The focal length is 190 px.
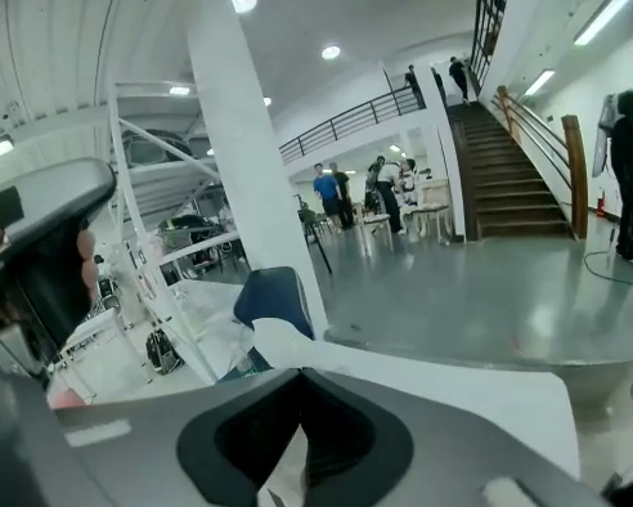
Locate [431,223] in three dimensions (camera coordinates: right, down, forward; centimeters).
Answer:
(162.7, -45.1, 255.8)

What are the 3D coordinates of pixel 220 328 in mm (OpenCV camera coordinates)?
(-495, 383, 883)

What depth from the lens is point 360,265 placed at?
2.26 metres

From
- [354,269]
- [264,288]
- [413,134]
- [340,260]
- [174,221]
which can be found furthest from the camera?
[413,134]

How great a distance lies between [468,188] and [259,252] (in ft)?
7.42

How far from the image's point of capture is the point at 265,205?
91.0cm

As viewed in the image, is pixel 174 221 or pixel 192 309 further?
pixel 174 221

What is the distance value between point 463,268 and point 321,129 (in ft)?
20.62

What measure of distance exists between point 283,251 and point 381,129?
18.655 ft

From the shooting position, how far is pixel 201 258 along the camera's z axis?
5.70m

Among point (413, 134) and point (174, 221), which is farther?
point (413, 134)

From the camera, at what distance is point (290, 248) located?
3.274 ft

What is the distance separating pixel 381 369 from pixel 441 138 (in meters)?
2.63

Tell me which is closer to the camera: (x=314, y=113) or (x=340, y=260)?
(x=340, y=260)

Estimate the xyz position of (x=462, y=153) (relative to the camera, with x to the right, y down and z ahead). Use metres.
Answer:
(1.557, -1.094, 1.727)

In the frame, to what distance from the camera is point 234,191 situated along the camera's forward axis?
0.89 m

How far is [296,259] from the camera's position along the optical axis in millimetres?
1025

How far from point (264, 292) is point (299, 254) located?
0.994 feet

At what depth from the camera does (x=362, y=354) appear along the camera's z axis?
16.48 inches

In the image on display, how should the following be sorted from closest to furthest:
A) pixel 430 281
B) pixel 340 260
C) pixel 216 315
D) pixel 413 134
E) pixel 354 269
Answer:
pixel 216 315
pixel 430 281
pixel 354 269
pixel 340 260
pixel 413 134

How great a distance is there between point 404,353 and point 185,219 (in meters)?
1.63

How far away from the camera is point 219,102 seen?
2.490 feet

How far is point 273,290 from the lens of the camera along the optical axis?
0.81 metres
